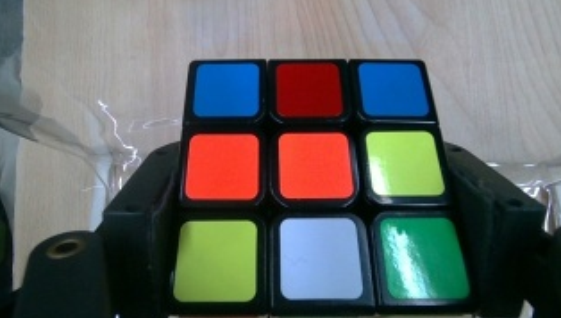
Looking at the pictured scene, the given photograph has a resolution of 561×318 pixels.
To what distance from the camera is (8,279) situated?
0.834 feet

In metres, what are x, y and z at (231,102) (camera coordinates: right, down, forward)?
(-0.012, -0.013, 0.091)

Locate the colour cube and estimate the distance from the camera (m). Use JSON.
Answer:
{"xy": [320, 188], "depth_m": 0.082}

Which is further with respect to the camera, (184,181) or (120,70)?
(120,70)

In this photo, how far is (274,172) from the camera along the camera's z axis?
0.08 m

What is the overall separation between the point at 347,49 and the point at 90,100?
0.504ft

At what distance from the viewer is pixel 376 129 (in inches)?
3.48

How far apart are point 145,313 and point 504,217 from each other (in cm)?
6.6

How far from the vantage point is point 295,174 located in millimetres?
83

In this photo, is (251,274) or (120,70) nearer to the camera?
(251,274)

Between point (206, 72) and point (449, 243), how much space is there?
6.6cm

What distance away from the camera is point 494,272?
0.237 feet

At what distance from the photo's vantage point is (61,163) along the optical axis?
0.22 meters

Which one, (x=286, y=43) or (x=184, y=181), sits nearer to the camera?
(x=184, y=181)

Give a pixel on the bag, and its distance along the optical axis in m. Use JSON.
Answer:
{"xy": [63, 134], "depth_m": 0.223}

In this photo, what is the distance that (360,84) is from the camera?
93mm

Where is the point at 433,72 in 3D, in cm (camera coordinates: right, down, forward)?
(8.5, -4.8, 21.4)

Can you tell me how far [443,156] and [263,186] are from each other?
0.132 feet

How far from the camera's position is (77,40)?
23.3 centimetres
